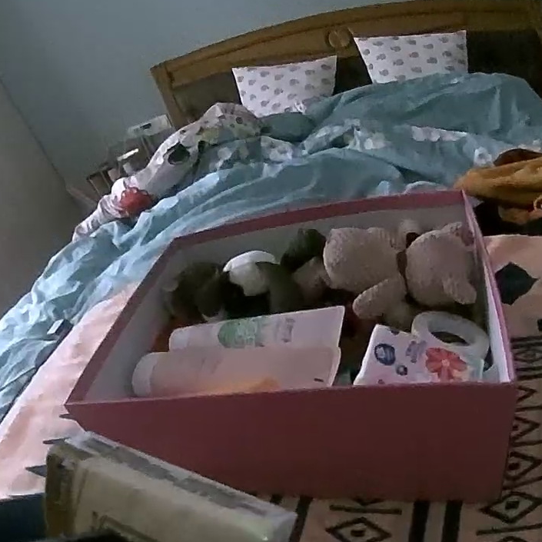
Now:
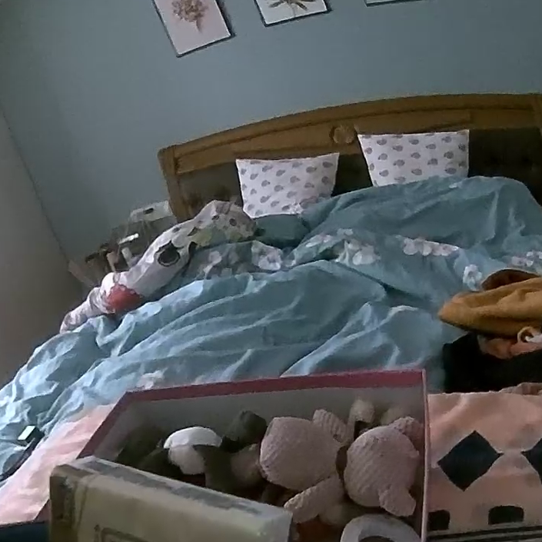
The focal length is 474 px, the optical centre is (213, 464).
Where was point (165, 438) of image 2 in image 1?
[223, 265]
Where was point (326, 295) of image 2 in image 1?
[342, 177]
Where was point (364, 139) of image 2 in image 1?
[361, 41]
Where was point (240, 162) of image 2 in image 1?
[236, 70]
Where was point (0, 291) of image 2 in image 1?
[2, 221]
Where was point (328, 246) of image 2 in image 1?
[338, 134]
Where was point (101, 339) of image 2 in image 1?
[118, 239]
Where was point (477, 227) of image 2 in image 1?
[482, 119]
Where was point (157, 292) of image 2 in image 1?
[170, 190]
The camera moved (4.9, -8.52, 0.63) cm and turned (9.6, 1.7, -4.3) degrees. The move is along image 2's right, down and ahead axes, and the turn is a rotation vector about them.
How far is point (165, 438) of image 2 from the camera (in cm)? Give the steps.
Match in image 1: (223, 265)
Lens distortion: too large to triangulate
Depth ≈ 42.4 cm
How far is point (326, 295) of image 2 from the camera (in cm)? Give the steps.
Match in image 1: (342, 177)
Lens distortion: too large to triangulate
Depth ≈ 94.7 cm
